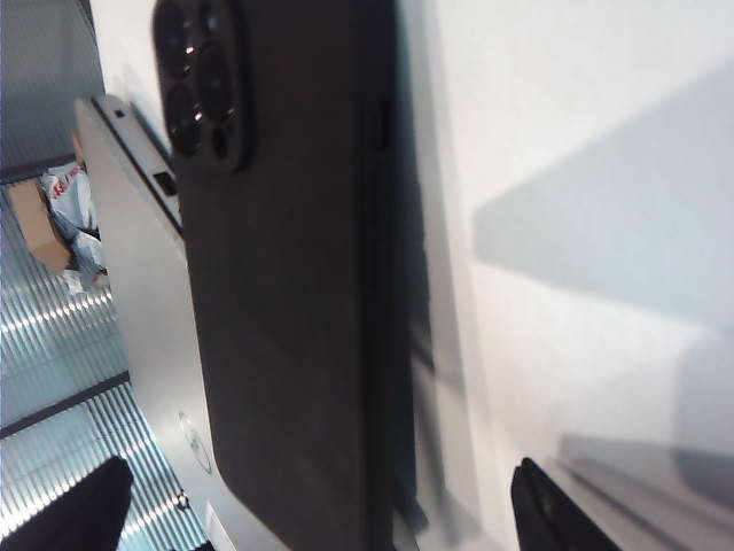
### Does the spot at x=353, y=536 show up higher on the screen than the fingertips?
no

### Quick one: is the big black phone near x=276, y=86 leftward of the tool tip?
yes

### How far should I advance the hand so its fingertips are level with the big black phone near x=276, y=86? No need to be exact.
~6 cm

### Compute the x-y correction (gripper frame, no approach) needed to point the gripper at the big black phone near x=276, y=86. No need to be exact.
left by 1 cm, up by 6 cm

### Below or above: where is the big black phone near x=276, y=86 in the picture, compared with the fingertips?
above

